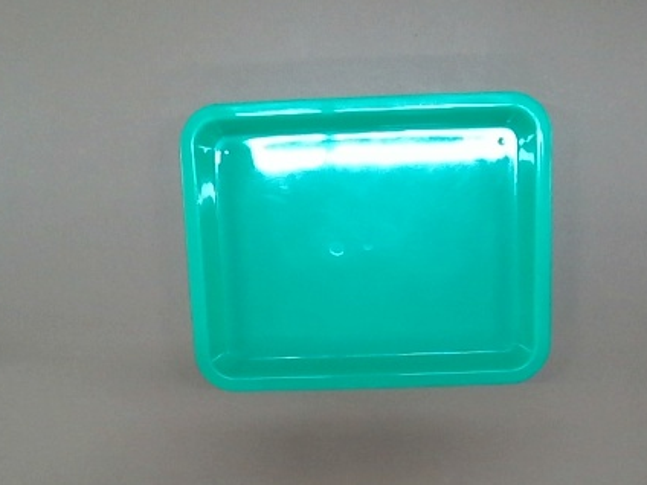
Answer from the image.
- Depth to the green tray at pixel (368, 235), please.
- approx. 57 centimetres
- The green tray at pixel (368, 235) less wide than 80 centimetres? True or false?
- true
